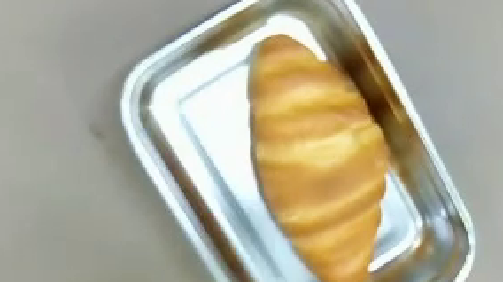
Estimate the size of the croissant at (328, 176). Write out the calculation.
Actual size ≈ 13.2 cm
Edges: (262, 43), (370, 259)
Size in the image = √((370 − 262)² + (259 − 43)²) = 241 px
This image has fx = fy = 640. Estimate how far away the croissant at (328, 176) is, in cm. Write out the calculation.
Depth = focal length × actual size / size in the image = 640 × 13.2 / 241 = 35.1 cm
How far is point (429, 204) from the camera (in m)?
0.356
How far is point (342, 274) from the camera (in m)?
0.355
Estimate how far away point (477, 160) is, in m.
0.380
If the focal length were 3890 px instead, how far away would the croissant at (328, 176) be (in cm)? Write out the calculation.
Depth = focal length × actual size / size in the image = 3890 × 13.2 / 241 = 213.1 cm
